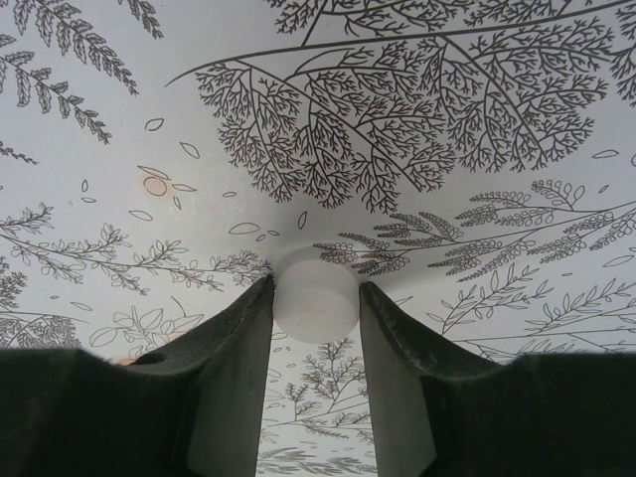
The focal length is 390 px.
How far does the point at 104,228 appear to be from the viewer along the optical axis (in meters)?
0.140

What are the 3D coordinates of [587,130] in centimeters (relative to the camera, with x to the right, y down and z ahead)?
(7.5, -3.0, 10.8)

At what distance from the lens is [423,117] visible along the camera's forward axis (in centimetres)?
10.9

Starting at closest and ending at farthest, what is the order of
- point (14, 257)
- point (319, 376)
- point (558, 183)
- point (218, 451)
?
1. point (218, 451)
2. point (558, 183)
3. point (14, 257)
4. point (319, 376)

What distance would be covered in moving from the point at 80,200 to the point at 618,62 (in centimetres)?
16.4

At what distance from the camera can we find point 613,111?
0.105 m

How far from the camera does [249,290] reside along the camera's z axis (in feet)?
0.429

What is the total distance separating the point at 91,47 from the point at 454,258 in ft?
0.421

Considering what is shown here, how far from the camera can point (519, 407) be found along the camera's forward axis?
0.037m

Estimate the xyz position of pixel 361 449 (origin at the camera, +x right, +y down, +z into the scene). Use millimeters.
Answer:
(24, 124, 227)

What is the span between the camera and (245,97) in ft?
0.357

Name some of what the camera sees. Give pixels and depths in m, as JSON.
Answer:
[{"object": "white cap", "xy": [316, 292], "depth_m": 0.135}]

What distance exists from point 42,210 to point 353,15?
12.2cm

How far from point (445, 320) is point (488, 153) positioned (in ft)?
0.238

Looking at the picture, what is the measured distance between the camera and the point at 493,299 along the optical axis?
149mm

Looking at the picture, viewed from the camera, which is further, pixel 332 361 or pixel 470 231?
pixel 332 361

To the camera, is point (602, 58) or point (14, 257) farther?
point (14, 257)

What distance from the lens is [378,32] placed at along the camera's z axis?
0.097 metres
